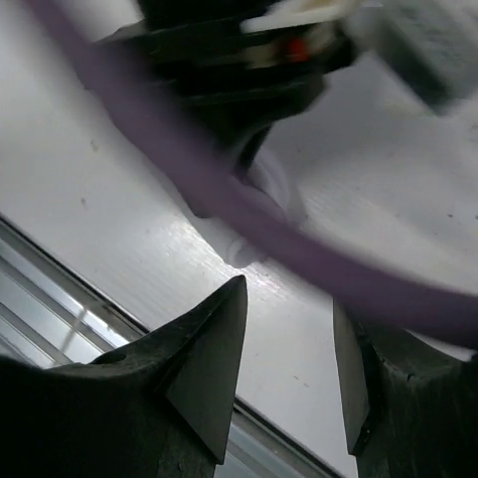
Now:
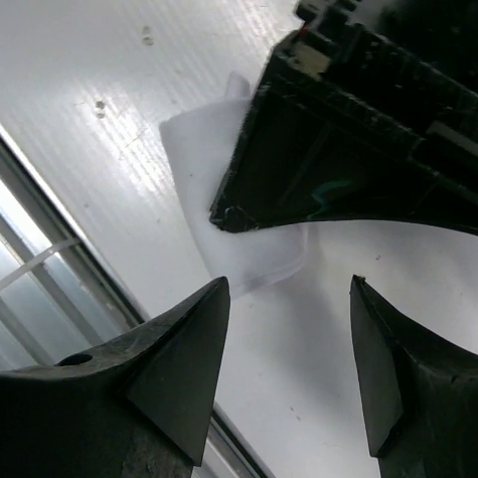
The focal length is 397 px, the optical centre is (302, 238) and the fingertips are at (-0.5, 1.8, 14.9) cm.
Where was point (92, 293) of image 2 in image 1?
[122, 336]
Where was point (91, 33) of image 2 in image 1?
[65, 161]
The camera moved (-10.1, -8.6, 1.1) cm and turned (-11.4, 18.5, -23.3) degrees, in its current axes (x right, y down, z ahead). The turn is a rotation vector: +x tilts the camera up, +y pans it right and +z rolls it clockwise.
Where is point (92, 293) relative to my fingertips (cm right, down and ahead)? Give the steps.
Match in image 1: (122, 336)
Lens distortion: small
Without the rotation = (122, 336) rotated by (11.4, -18.5, 23.3) degrees = (-75, 143)
Parallax in x = -75 − 92 = -167 px
Pixels from centre = -75 − 302 = -377 px
Depth = (focal length × move right − pixels from centre × move ahead) ÷ parallax = (397 × (-10.1) − (-377) × 1.1) ÷ (-167) = (-4009.7 − (-414.7)) ÷ (-167) = -3595 ÷ (-167) = 21.5 cm
Right of the camera = (x − centre x) × depth ÷ focal length = (92 − 302) × 21.5 ÷ 397 = -11.4 cm
Down from the camera = (y − centre y) × depth ÷ focal length = (293 − 238) × 21.5 ÷ 397 = 3.0 cm
From the fingertips = (right, down, depth) − fingertips = (-11.4, 3.0, 21.5) − (-0.5, 1.8, 14.9) = (-10.9, 1.2, 6.6) cm
Would closing now pinch that exact spot? no
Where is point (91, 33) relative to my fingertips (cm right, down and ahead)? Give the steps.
Match in image 1: (65, 161)
Lens distortion: small
Without the rotation = (65, 161) rotated by (11.4, -18.5, 23.3) degrees = (-98, -125)
Parallax in x = -98 − 91 = -189 px
Pixels from centre = -98 − 302 = -400 px
Depth = (focal length × move right − pixels from centre × move ahead) ÷ parallax = (397 × (-10.1) − (-400) × 1.1) ÷ (-189) = (-4009.7 − (-440)) ÷ (-189) = -3569.7 ÷ (-189) = 18.9 cm
Right of the camera ≈ -10.2 cm
Down from the camera ≈ -9.9 cm
From the fingertips = (right, down, depth) − fingertips = (-10.2, -9.9, 18.9) − (-0.5, 1.8, 14.9) = (-9.7, -11.7, 4.0) cm
Would closing now pinch that exact spot? no
